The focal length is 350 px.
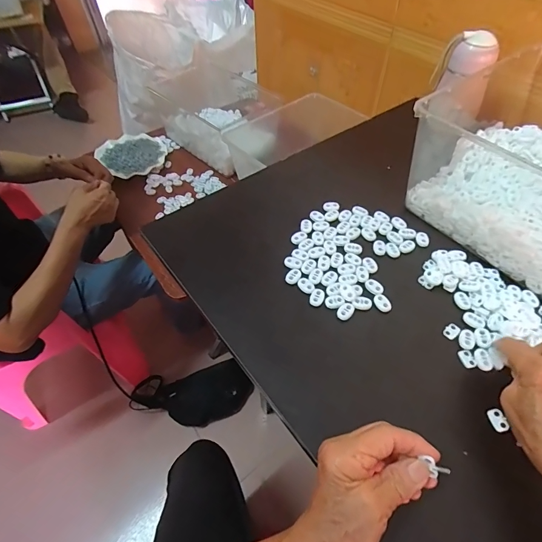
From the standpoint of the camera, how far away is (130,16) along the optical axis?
1.178m

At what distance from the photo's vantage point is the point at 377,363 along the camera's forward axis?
0.360m

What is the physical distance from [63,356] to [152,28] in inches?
46.37

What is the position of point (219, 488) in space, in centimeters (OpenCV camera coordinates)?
(-8.4, 35.1, 56.2)

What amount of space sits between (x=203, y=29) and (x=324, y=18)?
40.72 inches

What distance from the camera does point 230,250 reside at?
58.5 cm

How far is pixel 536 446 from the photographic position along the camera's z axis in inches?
10.29

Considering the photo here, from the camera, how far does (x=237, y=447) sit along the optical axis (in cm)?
100.3

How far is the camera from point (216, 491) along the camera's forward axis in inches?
21.95

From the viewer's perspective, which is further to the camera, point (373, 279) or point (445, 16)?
point (445, 16)

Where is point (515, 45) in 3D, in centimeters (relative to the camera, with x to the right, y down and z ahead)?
(37.7, -34.9, 53.7)

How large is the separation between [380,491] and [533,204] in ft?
1.268

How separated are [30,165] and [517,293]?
1174 mm

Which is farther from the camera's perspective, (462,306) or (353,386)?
(462,306)

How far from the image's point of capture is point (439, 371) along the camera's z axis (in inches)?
13.86

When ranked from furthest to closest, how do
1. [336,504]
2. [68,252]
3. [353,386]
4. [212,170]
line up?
[212,170] > [68,252] > [353,386] > [336,504]

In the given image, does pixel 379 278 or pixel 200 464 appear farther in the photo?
pixel 200 464

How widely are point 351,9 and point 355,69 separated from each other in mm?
110

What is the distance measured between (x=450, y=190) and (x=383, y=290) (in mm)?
195

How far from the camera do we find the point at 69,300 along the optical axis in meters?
0.768

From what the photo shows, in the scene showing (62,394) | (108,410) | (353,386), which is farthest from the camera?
(62,394)

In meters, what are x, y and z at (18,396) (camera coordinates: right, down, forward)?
(-0.694, 0.346, 0.956)

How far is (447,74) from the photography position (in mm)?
548
